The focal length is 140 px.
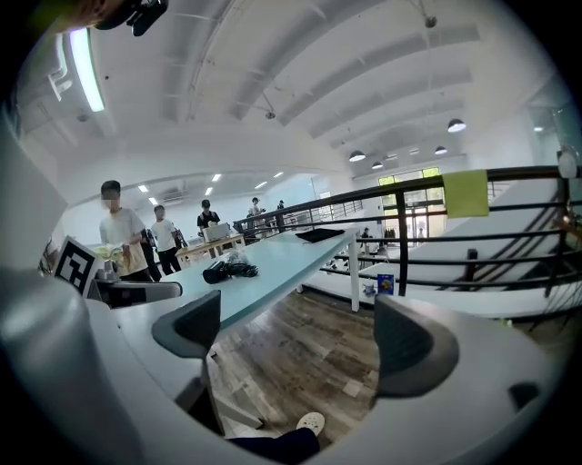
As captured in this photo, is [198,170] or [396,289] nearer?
[396,289]

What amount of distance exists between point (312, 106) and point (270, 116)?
176.3 centimetres

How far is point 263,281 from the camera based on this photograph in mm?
467

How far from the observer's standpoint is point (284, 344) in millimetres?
877

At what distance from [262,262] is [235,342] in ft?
2.98

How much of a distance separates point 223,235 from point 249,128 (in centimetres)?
281.7

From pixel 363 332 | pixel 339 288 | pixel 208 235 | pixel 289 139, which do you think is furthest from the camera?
pixel 289 139

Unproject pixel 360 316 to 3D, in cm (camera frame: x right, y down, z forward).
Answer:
(57.4, 73.4, 97.1)

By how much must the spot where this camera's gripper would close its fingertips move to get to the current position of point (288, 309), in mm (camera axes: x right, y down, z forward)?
(-26, 768, 1186)

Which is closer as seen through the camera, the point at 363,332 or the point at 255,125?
the point at 363,332

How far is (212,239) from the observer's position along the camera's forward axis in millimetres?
2178

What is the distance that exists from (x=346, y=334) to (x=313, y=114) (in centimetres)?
482.5

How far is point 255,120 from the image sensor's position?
117.05 inches

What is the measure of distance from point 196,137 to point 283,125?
100.10 inches

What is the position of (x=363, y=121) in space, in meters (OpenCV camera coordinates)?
(2.269, -3.444, 3.428)

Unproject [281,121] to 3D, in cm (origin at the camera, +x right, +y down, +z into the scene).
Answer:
(-30.7, -315.7, 341.4)

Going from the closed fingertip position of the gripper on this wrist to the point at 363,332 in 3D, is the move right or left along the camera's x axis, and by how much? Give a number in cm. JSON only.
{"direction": "right", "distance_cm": 53.5}

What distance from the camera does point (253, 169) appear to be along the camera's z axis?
311.8cm

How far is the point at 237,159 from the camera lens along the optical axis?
2.87 metres

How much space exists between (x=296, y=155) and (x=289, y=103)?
5.042 ft

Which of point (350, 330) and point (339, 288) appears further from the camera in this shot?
point (339, 288)

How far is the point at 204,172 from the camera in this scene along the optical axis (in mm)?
2393

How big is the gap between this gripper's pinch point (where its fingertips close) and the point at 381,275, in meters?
1.08

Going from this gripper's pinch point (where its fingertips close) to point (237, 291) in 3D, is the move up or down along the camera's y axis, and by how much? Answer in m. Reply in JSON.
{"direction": "down", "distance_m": 0.160}

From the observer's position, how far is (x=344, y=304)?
1.17 meters

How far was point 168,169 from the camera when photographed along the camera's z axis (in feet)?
6.38

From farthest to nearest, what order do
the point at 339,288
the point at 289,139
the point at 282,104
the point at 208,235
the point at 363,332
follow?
the point at 289,139
the point at 282,104
the point at 208,235
the point at 339,288
the point at 363,332
